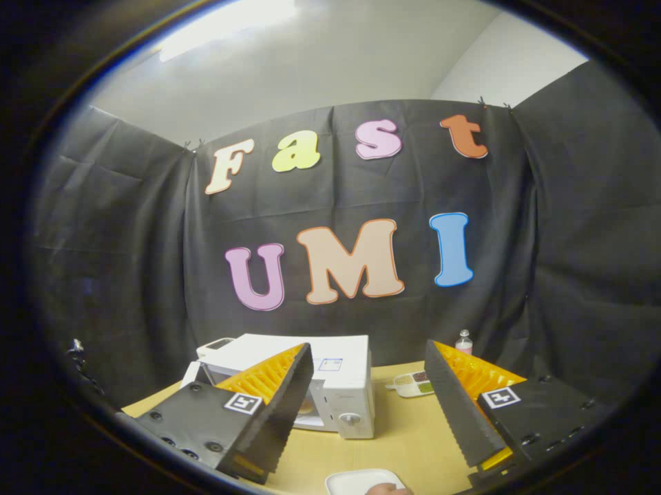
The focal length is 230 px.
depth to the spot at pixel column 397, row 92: 2.040 m
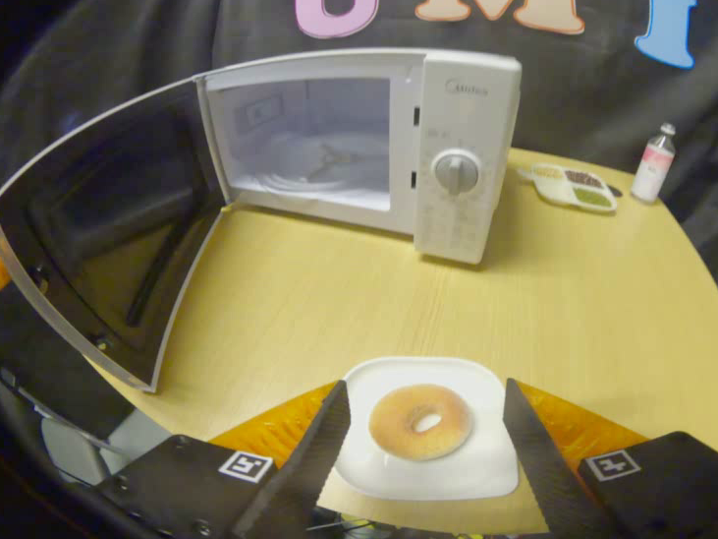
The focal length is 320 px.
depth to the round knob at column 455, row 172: 0.266 m
